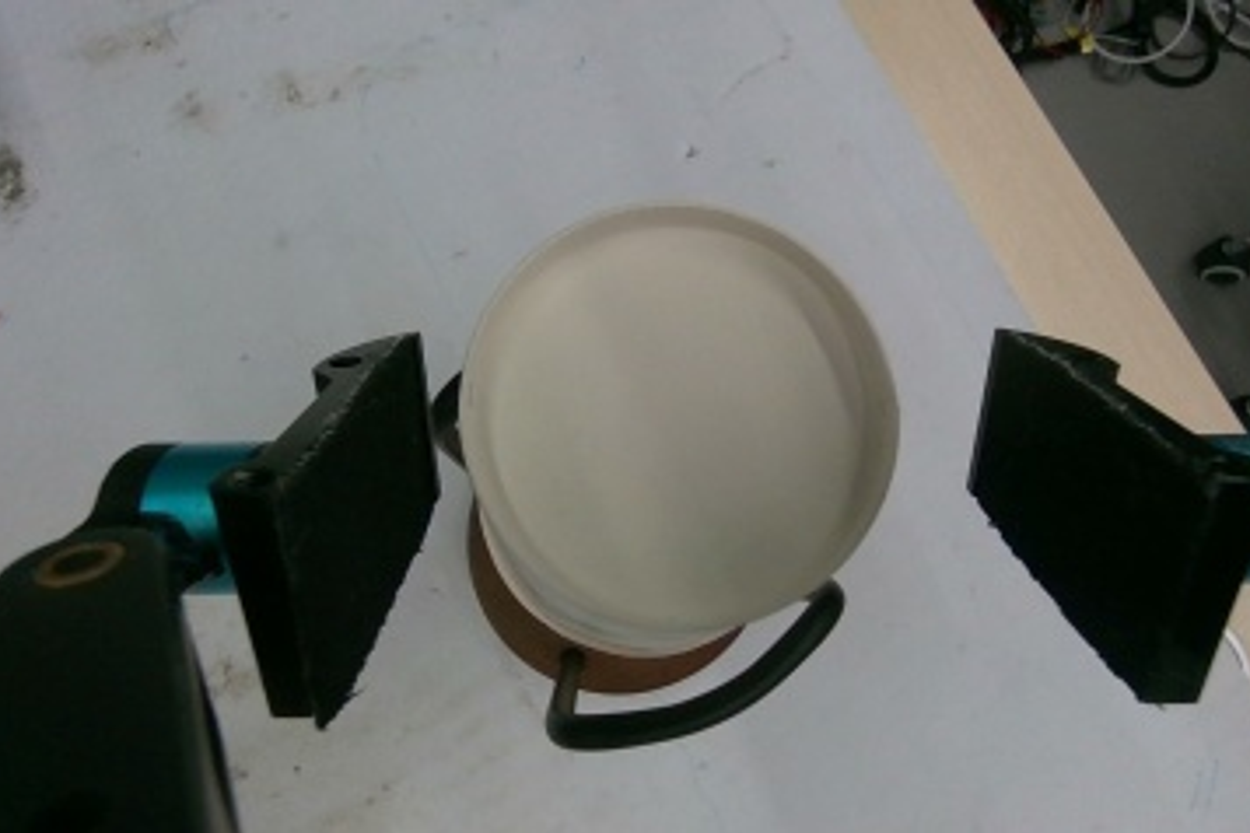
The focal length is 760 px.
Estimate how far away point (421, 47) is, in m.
0.308
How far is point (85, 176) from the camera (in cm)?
28.8
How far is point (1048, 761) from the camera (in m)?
0.276
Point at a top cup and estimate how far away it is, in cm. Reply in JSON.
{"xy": [684, 421], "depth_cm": 10.4}
